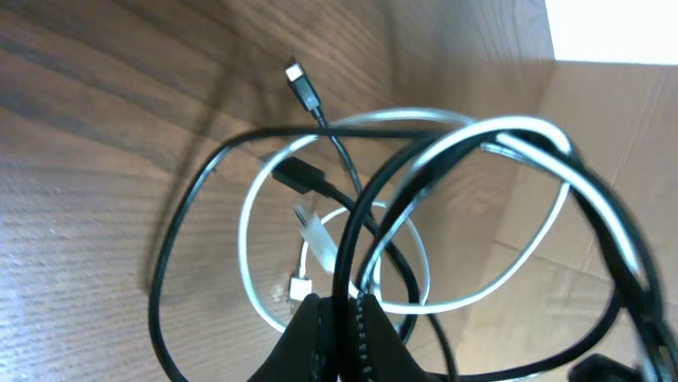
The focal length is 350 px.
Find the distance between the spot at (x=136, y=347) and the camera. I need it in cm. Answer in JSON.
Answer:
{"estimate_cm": 16.0}
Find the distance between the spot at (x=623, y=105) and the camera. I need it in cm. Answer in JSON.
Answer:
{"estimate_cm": 65.7}
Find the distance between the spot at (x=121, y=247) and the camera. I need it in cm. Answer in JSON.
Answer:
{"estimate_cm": 14.2}
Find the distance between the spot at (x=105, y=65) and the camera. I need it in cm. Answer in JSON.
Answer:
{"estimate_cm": 11.9}
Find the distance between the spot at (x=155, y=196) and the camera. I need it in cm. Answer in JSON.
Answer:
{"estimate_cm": 14.7}
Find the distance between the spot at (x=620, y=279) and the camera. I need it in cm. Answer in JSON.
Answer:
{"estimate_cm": 12.3}
